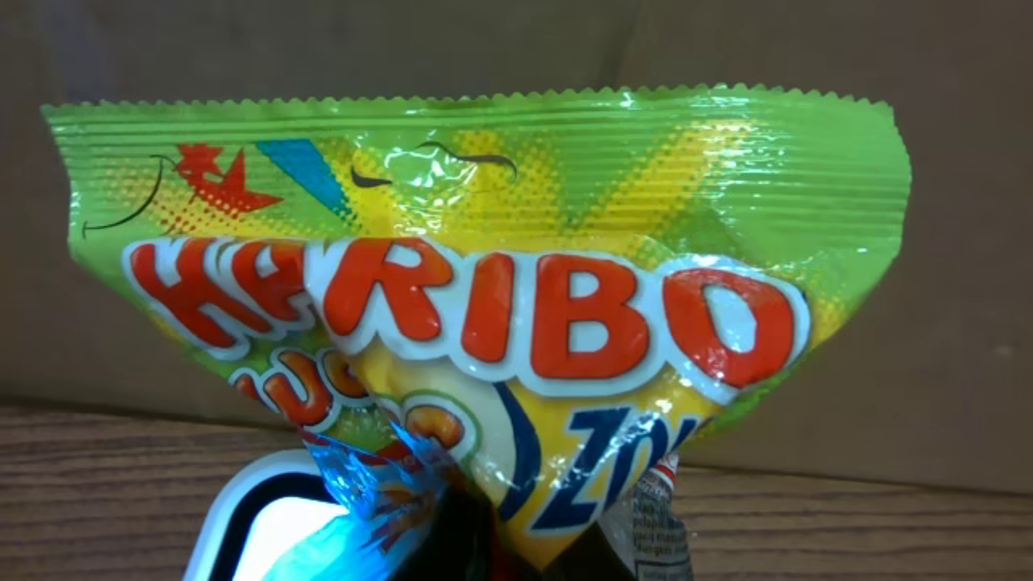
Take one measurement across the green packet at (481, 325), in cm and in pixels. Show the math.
Physical span ≈ 6.3 cm
Endpoints: (475, 99), (487, 496)
Apparent span = sqrt((487 - 475)^2 + (496 - 99)^2) = 397 px
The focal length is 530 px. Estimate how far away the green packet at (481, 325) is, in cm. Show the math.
Distance = focal length * physical span / apparent span = 530 * 6.3 / 397 = 8.4 cm
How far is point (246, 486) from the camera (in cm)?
15.4
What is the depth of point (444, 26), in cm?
12.7
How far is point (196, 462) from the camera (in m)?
0.24
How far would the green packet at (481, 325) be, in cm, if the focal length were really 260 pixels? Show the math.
Distance = focal length * physical span / apparent span = 260 * 6.3 / 397 = 4.1 cm
